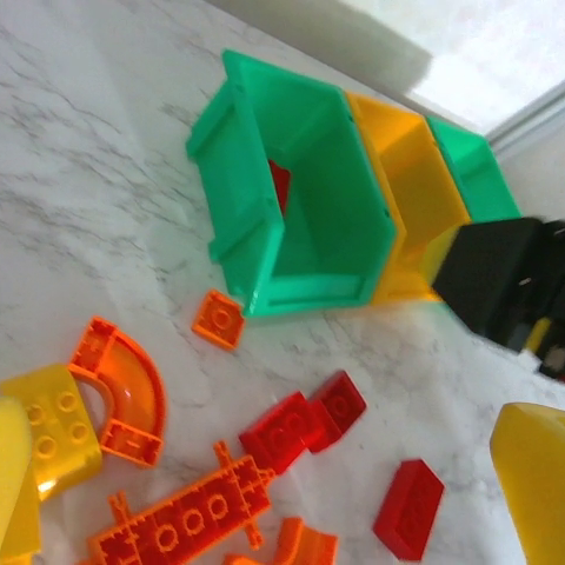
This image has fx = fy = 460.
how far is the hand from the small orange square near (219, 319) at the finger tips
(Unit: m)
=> 0.220 metres
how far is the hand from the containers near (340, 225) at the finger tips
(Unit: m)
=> 0.308 metres
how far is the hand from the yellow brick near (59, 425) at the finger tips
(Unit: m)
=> 0.165 metres
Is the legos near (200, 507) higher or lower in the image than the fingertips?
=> lower
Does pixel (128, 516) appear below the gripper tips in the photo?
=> yes
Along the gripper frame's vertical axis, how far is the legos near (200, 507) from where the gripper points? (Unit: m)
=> 0.156 metres down
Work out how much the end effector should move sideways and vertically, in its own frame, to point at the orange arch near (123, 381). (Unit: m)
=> 0.078 metres left, 0.104 metres down
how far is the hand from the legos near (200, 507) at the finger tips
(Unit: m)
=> 0.181 metres
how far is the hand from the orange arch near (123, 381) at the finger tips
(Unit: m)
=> 0.182 metres
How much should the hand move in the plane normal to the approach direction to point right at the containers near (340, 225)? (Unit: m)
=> 0.065 metres right, 0.077 metres down
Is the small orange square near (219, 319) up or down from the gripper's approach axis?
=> down
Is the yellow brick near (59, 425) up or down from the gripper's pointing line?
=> down
